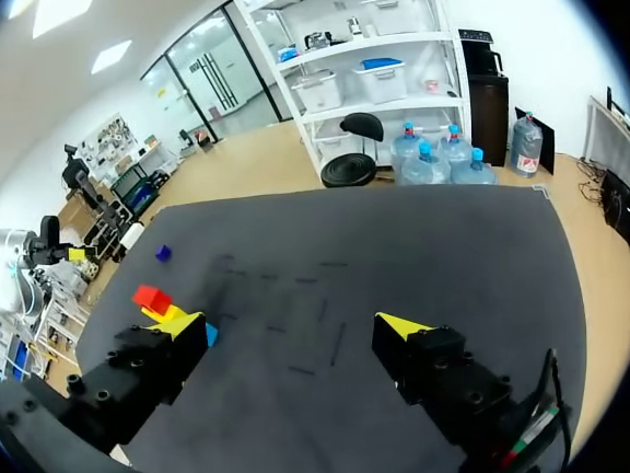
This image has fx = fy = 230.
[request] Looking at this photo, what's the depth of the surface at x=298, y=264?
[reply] 36.6 cm
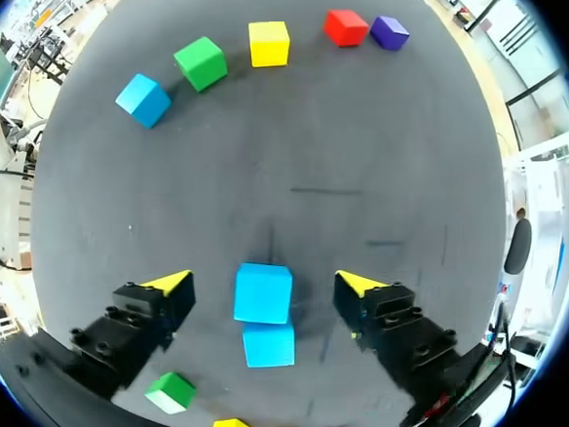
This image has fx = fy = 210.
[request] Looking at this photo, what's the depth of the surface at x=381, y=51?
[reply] 15.1 cm
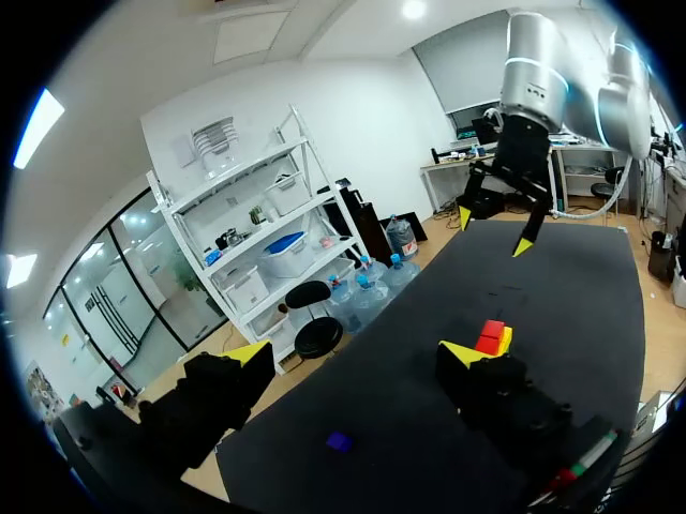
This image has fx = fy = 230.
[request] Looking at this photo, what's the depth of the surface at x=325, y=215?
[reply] 209.9 cm
